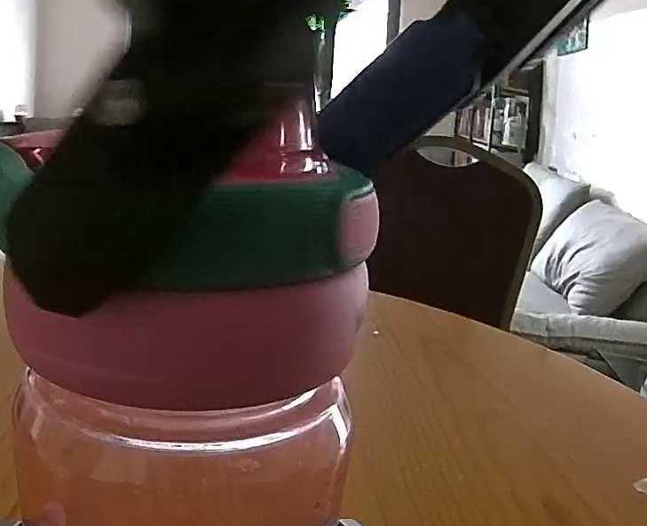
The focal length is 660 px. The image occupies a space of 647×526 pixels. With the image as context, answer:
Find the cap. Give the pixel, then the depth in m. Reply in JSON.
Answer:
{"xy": [185, 286], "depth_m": 0.090}

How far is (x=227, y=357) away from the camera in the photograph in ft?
0.311

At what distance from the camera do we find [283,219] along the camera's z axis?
91 millimetres

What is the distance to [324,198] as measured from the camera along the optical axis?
93 mm

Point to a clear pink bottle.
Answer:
(177,510)

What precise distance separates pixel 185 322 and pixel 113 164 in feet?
0.085

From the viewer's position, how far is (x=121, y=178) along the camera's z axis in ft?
0.258

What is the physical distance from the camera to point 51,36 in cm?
423.3

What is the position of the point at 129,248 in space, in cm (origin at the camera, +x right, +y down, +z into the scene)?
(-2.5, -0.2, 8.4)

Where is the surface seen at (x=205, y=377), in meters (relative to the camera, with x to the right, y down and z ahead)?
(-0.017, 0.017, 0.095)

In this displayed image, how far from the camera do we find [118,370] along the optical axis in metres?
0.093

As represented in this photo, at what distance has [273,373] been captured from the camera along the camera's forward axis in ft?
0.323

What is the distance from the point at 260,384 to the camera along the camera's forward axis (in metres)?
0.098
